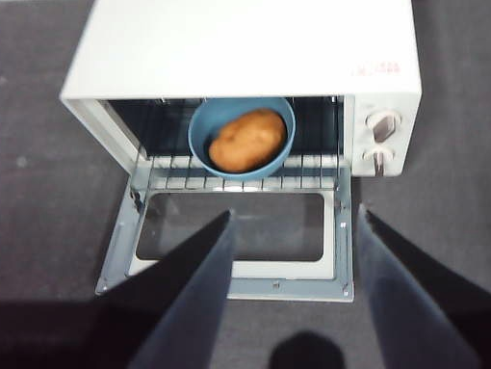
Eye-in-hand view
<question>How far ahead along the tool axis is the orange-brown potato at x=246, y=139 from the TCP in cm? Format: JSON</question>
<answer>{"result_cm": 32.8}</answer>
<question>How big is the sideways gap from the hand to the orange-brown potato at x=246, y=139, and which way in cm? Format: JSON Use signs: + is left.</question>
<answer>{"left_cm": 5.9}</answer>
